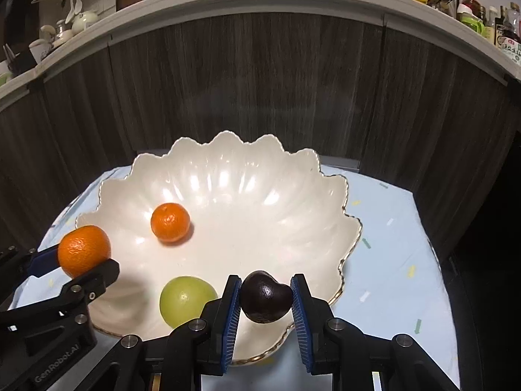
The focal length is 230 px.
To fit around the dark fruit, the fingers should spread 1.0in.
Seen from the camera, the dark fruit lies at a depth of 3.9in.
